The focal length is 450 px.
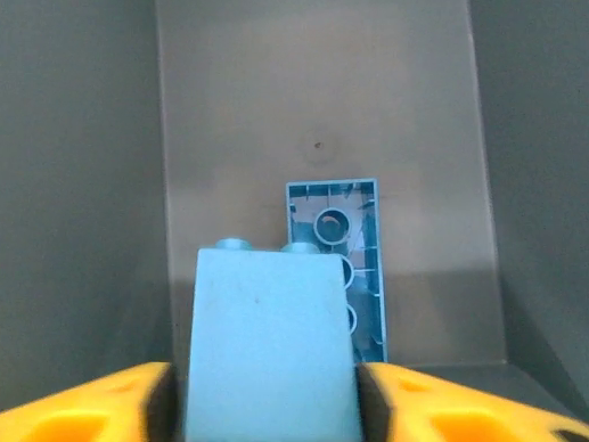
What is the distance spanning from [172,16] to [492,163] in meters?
0.141

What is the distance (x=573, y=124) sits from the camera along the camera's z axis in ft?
0.397

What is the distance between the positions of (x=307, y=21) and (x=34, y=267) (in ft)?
0.471

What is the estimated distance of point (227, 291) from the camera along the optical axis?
10.0 cm

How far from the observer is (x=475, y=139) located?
17.8cm

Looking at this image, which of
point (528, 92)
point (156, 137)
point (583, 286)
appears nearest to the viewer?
point (583, 286)

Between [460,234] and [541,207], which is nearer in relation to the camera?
[541,207]

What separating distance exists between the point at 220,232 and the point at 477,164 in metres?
0.104

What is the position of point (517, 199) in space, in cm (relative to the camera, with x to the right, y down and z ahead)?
(7.5, -0.7, 15.4)

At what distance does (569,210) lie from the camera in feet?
0.414

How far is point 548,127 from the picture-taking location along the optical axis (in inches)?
5.23

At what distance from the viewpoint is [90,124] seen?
12.0cm

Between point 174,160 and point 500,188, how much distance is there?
0.125 meters

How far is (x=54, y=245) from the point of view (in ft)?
0.321

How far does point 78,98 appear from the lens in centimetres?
11.3

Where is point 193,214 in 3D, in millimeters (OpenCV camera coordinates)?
(-41, -3, 179)

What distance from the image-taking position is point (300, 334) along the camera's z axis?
0.097 meters

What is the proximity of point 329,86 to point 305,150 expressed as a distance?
2.8cm

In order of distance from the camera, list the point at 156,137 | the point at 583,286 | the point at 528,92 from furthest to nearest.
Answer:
the point at 156,137 → the point at 528,92 → the point at 583,286

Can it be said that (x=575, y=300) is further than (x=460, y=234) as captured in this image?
No

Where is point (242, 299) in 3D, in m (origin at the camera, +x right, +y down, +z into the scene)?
(-0.012, 0.017, 0.100)

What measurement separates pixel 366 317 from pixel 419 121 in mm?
80

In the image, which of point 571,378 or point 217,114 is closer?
point 571,378
